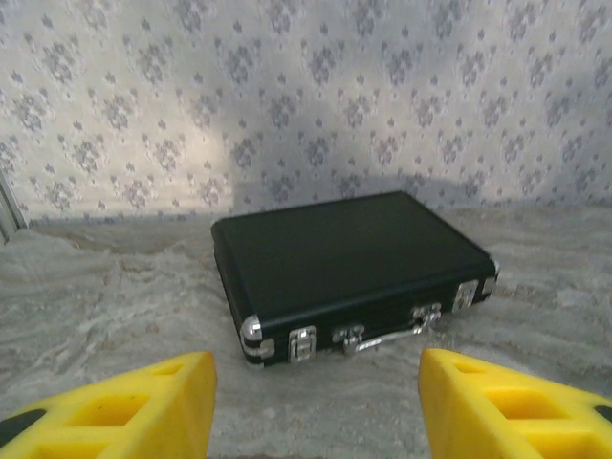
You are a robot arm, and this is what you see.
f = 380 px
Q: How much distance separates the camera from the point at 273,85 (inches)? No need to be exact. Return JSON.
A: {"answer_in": 21}
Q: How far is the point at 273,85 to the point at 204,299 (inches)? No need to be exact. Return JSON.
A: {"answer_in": 12}
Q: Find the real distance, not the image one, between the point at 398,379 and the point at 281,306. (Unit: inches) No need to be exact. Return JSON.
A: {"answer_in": 5}
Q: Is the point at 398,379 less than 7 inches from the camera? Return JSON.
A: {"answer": false}
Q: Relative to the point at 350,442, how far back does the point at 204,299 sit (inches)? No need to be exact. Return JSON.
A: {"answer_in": 5}
